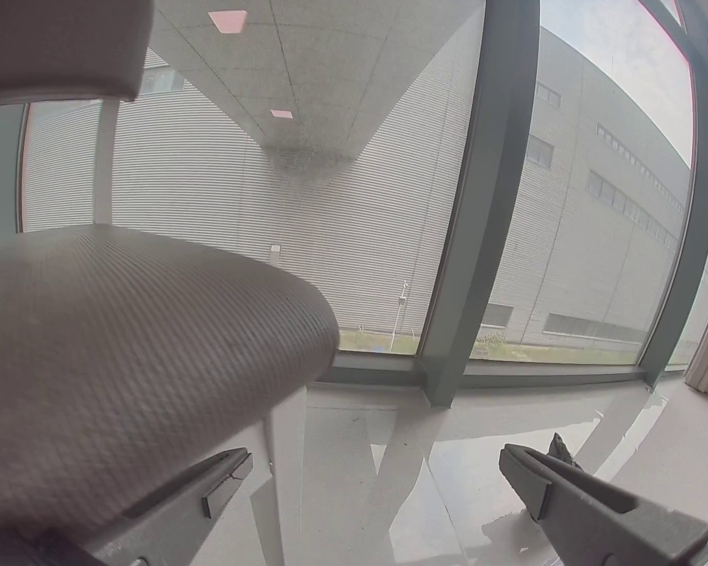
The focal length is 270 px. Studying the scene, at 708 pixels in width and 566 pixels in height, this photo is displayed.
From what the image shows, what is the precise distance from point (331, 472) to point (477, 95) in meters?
0.982

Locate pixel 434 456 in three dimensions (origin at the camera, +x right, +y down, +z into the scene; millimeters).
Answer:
(181, 391, 508)

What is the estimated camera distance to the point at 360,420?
60.4cm

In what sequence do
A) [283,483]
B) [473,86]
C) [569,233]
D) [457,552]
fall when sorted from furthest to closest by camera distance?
1. [569,233]
2. [473,86]
3. [457,552]
4. [283,483]

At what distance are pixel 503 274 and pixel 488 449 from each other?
0.512m

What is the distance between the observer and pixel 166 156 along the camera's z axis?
582 mm

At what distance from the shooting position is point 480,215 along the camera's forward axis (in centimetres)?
58.3

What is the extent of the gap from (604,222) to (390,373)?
95.5 centimetres

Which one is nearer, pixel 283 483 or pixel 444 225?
pixel 283 483

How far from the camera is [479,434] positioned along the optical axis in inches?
23.01

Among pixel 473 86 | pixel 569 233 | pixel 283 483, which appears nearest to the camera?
pixel 283 483

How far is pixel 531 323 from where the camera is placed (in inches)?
32.21

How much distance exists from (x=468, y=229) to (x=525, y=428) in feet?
1.930

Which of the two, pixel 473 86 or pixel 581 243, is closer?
pixel 473 86

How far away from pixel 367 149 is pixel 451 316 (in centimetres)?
47.2

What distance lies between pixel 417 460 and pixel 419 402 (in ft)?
0.681

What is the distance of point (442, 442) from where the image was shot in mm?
552

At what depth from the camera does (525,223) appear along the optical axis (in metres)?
0.719

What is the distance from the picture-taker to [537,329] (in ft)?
2.717

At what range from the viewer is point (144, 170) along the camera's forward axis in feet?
1.912

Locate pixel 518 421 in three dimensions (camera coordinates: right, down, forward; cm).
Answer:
(48.8, 40.0, 63.5)

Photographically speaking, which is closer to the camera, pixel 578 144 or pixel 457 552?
pixel 457 552

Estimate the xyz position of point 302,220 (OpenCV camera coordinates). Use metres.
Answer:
(-0.130, -0.158, 0.669)
